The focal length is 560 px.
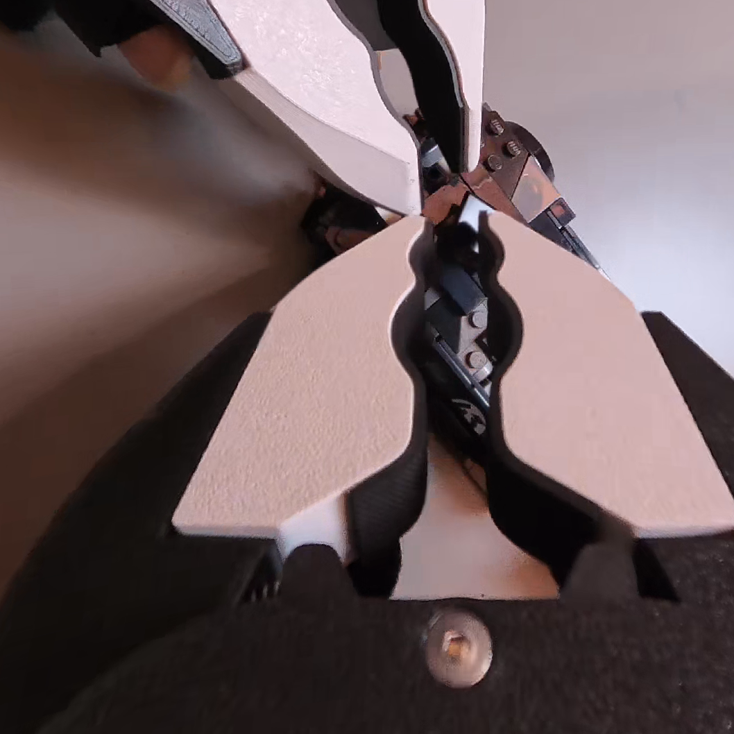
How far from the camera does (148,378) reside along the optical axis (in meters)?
0.169

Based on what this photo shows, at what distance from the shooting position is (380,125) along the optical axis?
0.113 meters

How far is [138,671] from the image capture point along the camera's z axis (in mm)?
59

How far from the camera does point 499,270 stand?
102 mm

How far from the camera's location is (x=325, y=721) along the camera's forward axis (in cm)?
5.3

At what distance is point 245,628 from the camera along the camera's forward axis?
5.9cm

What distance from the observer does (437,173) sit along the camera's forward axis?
0.151 m
